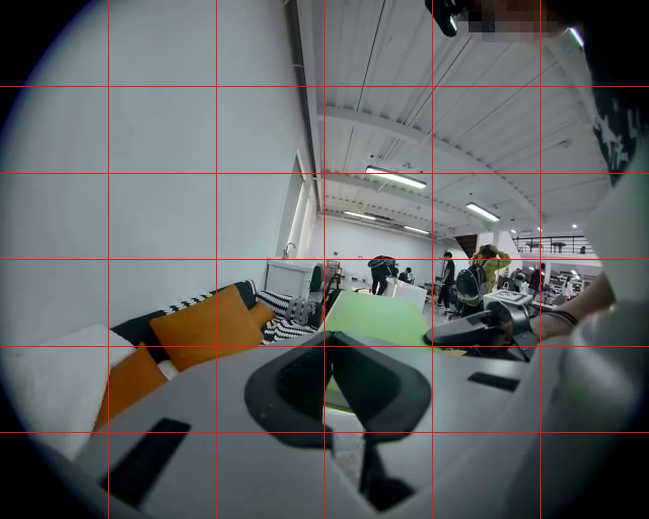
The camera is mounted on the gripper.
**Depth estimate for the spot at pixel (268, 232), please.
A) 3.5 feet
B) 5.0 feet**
B

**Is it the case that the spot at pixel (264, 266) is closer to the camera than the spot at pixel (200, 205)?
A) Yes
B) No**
B

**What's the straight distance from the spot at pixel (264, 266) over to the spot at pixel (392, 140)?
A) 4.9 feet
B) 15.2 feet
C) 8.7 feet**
C

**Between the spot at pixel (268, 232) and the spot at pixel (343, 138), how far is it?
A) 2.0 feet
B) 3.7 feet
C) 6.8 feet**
C

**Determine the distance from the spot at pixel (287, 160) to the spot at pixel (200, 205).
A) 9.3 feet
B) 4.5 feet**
B

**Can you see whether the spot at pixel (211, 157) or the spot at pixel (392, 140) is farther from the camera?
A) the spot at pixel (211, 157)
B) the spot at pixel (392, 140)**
B

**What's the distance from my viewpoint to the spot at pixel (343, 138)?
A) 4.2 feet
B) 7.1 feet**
B

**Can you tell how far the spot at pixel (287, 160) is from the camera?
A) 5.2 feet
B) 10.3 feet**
A

